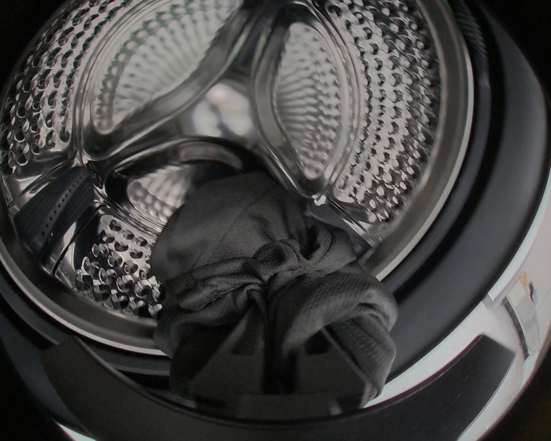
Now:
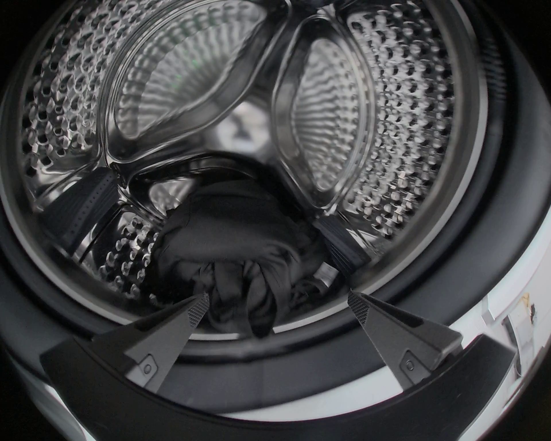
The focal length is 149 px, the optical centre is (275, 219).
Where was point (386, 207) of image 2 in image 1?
[379, 189]
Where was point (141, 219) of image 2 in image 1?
[119, 221]
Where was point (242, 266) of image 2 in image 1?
moved
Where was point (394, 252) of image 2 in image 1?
[398, 228]
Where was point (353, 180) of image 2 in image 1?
[342, 165]
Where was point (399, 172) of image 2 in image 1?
[389, 152]
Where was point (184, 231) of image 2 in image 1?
moved
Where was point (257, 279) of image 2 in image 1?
moved
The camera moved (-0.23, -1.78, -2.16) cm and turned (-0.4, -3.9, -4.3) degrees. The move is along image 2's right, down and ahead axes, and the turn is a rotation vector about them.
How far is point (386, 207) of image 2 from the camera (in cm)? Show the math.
Match in image 1: (379, 189)
Lens distortion: too large to triangulate
Depth ≈ 23.5 cm
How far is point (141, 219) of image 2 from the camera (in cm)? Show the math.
Match in image 1: (119, 221)
Lens distortion: too large to triangulate
Depth ≈ 22.7 cm
